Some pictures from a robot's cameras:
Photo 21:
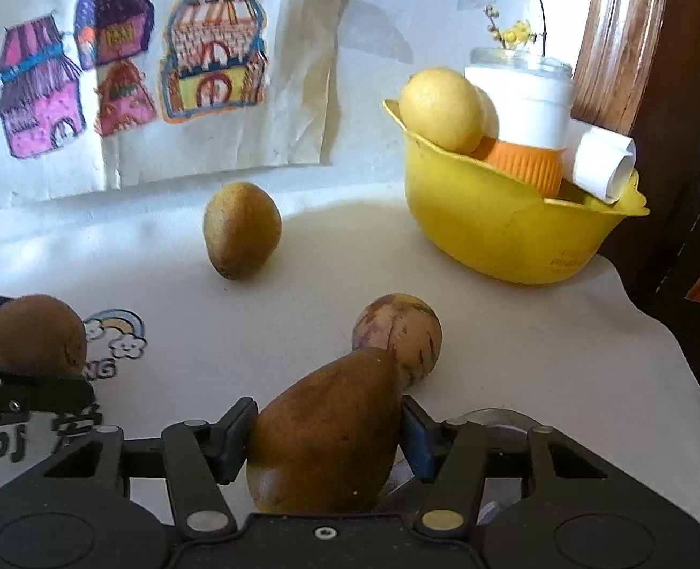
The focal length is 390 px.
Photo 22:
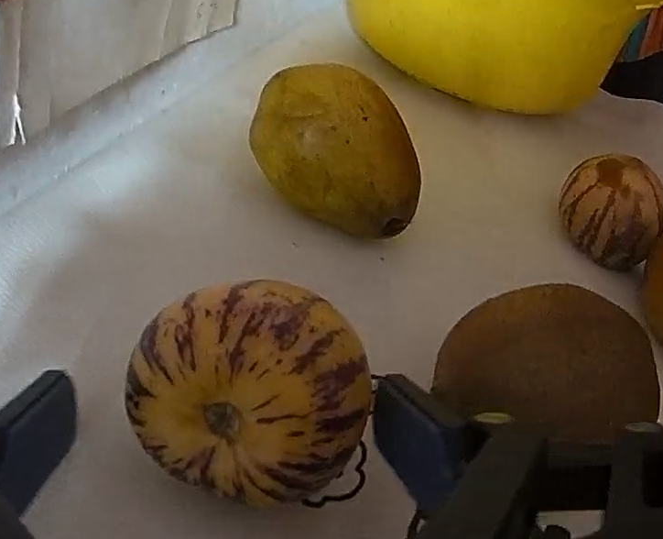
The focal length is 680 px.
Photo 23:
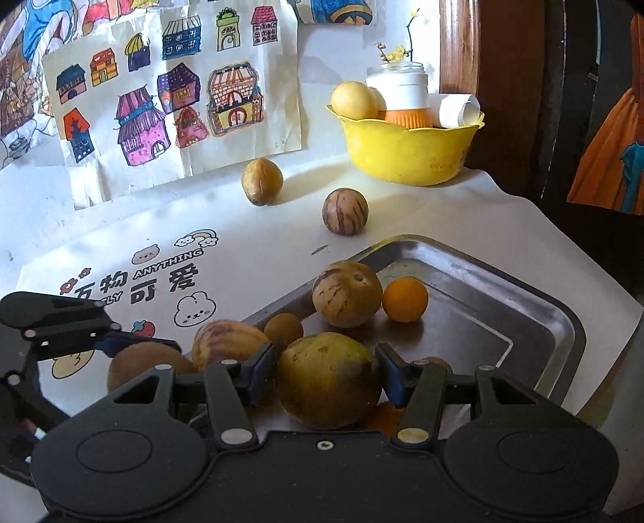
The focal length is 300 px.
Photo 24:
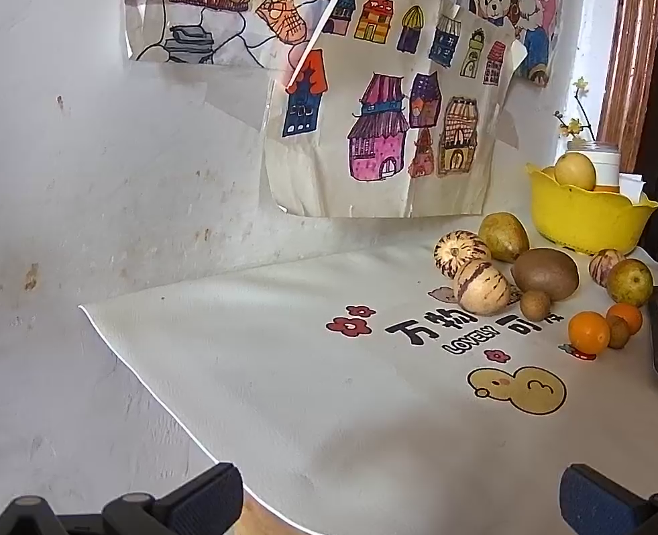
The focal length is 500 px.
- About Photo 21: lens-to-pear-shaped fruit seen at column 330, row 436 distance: 10.9 centimetres
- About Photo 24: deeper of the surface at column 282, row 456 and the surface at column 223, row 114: the surface at column 223, row 114
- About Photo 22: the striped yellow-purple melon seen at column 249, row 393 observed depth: 12.7 centimetres
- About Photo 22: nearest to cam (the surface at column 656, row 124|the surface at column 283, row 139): the surface at column 283, row 139
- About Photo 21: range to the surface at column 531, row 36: 26.8 centimetres
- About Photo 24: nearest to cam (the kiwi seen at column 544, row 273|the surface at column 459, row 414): the surface at column 459, row 414
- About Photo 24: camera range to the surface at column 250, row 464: 20.7 centimetres
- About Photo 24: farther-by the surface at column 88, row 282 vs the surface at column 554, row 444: 10.8 centimetres
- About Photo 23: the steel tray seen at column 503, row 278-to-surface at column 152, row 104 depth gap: 9.3 centimetres
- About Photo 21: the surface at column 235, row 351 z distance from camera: 21.5 centimetres
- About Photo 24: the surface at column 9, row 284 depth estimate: 29.7 centimetres
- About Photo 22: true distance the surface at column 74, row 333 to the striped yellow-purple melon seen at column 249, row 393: 7.3 centimetres
